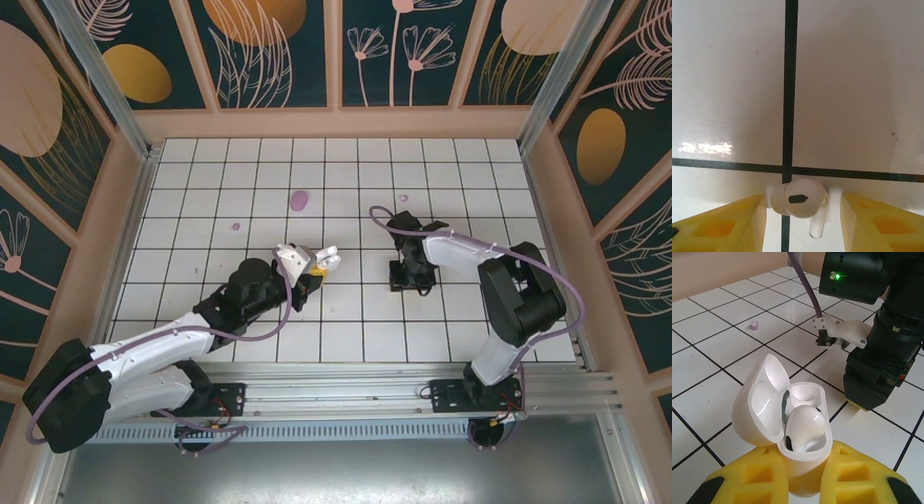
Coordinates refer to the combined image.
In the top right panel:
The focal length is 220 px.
To point right at the loose earbud at (798, 199), I need to shift 0 cm left and 1 cm up.
